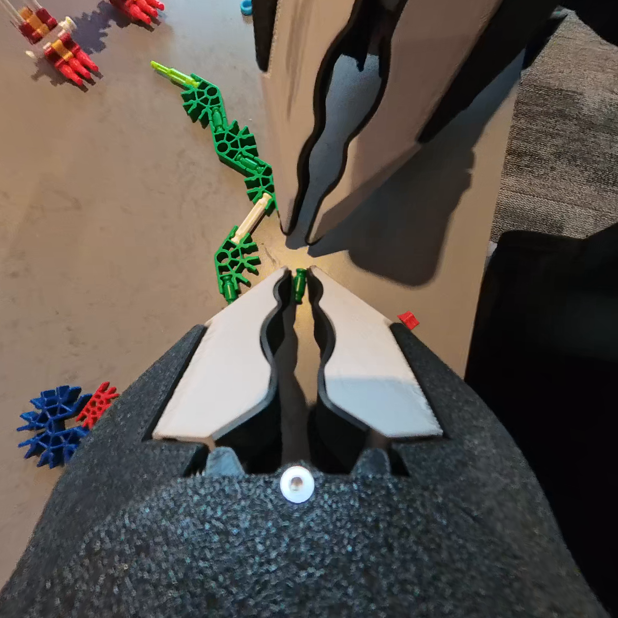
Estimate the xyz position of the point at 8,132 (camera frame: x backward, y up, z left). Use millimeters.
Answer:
(-172, 110, 188)

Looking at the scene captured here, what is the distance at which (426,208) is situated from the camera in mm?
160

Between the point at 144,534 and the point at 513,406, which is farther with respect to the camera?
the point at 513,406

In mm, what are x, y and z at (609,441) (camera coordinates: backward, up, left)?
(-135, -60, -136)

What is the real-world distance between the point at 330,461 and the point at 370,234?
4.67 inches

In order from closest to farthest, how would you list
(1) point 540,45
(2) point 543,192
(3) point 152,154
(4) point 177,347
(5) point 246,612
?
(5) point 246,612
(4) point 177,347
(3) point 152,154
(1) point 540,45
(2) point 543,192

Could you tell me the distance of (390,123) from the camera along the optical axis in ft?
0.331

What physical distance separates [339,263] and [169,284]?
3.71 inches

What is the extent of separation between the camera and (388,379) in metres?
0.077

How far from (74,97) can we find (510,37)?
0.232 metres

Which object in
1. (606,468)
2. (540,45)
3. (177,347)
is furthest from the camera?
(540,45)

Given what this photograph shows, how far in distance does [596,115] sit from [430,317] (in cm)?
137.1

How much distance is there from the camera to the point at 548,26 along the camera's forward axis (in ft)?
0.680

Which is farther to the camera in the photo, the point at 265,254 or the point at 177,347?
the point at 265,254

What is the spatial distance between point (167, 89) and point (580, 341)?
286 millimetres

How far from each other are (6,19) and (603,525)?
443mm

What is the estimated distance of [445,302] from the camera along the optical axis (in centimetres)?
15.2

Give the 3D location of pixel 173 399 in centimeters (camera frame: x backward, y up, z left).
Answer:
(-7.1, -2.2, 3.3)

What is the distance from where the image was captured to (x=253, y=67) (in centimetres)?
17.5

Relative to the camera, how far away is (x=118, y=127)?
0.171 meters

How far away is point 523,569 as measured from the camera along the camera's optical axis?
44 millimetres

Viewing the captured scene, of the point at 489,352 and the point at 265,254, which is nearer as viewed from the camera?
the point at 265,254

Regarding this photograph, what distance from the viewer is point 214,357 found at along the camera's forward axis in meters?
0.083
